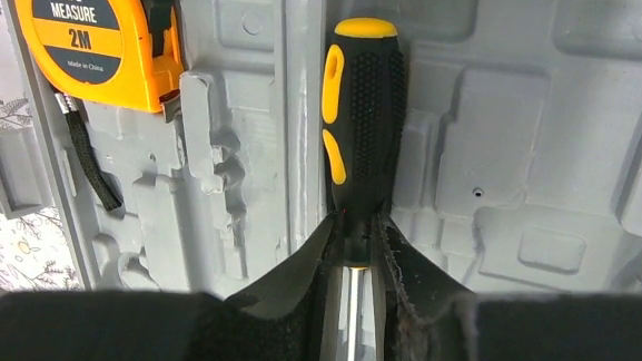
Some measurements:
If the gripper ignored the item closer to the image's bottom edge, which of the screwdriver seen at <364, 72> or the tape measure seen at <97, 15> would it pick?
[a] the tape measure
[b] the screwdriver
[a] the tape measure
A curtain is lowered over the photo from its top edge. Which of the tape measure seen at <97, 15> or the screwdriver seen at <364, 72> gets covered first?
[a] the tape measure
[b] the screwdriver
[a] the tape measure
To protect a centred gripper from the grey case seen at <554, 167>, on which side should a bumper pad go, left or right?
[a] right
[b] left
[a] right
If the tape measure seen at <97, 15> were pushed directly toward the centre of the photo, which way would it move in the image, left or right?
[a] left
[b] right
[b] right
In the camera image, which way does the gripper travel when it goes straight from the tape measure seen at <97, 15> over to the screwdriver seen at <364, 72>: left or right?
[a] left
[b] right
[b] right
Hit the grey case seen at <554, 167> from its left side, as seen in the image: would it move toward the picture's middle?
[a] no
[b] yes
[a] no
